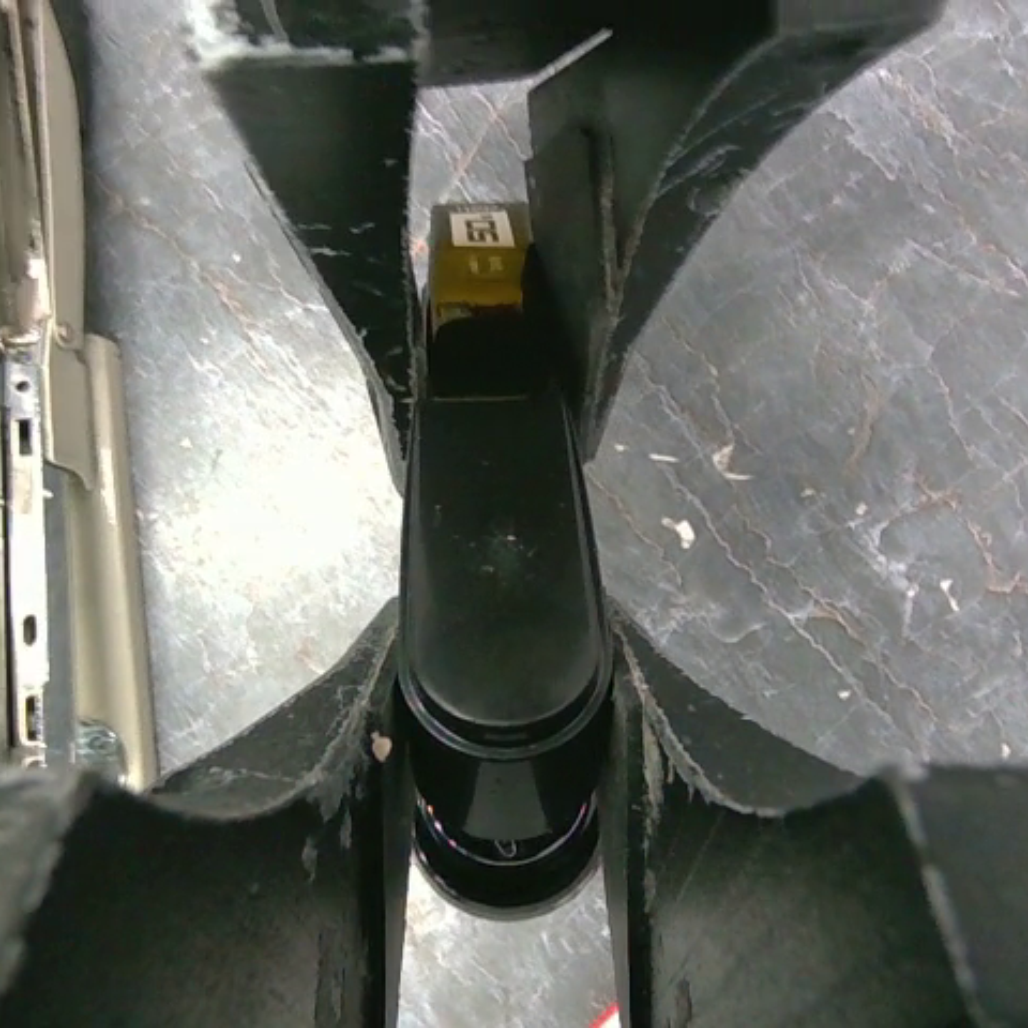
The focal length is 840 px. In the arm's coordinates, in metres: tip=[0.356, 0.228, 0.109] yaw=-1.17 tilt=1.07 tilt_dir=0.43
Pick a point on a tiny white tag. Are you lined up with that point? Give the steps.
Tiny white tag: pixel (474, 225)
Going straight down, the gripper lands at: (504, 617)
Error right in the image: about -0.007 m
Error up in the image: about 0.086 m
Image right, in the arm's axes = (cos(yaw), sin(yaw)) = (cos(-1.17), sin(-1.17)) = (0.390, -0.921)
Image up, in the arm's axes = (-sin(yaw), cos(yaw)) = (0.921, 0.390)
Move = error right * image right + error up * image up = -0.007 * (0.390, -0.921) + 0.086 * (0.921, 0.390) = (0.076, 0.040) m
Goal = tip + move = (0.356, 0.228) + (0.076, 0.040) = (0.432, 0.268) m
Length of the move = sqrt(0.076^2 + 0.040^2) = 0.086 m
Lined up (within 0.02 m)? 0.086 >= 0.02, so no
